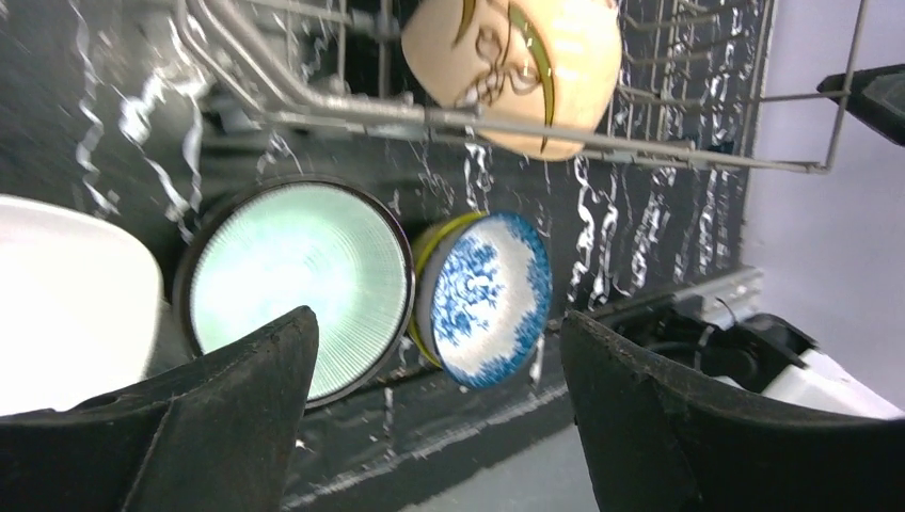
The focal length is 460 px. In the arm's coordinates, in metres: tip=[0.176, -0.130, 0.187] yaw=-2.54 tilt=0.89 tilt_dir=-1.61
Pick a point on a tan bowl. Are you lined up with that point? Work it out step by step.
Tan bowl: at (520, 58)
Spot straight below the gripper: (306, 257)
Gap right in the image: about 0.067 m
Gap up in the image: about 0.092 m
Image right, in the arm's axes = (cos(yaw), sin(yaw)) = (cos(-2.54), sin(-2.54)) = (-0.824, -0.566)
Image up, in the arm's axes = (-sin(yaw), cos(yaw)) = (0.566, -0.824)
Move = gap right * image right + gap up * image up = 0.067 * (-0.824, -0.566) + 0.092 * (0.566, -0.824) = (-0.003, -0.114) m
New position = tip + move = (0.176, -0.130) + (-0.003, -0.114) = (0.173, -0.244) m
Length of the move = sqrt((-0.003)^2 + (-0.114)^2) = 0.114 m
Lined up (within 0.02 m)? 0.114 >= 0.02, so no
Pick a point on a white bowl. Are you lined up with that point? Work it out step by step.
White bowl: at (80, 272)
Spot straight below the gripper: (306, 257)
Gap right in the image: about -0.095 m
Gap up in the image: about 0.003 m
Image right, in the arm's axes = (cos(yaw), sin(yaw)) = (cos(-2.54), sin(-2.54)) = (-0.824, -0.566)
Image up, in the arm's axes = (-sin(yaw), cos(yaw)) = (0.566, -0.824)
Move = gap right * image right + gap up * image up = -0.095 * (-0.824, -0.566) + 0.003 * (0.566, -0.824) = (0.080, 0.051) m
New position = tip + move = (0.176, -0.130) + (0.080, 0.051) = (0.256, -0.079) m
Length of the move = sqrt(0.080^2 + 0.051^2) = 0.095 m
Lined up (within 0.02 m)? 0.095 >= 0.02, so no
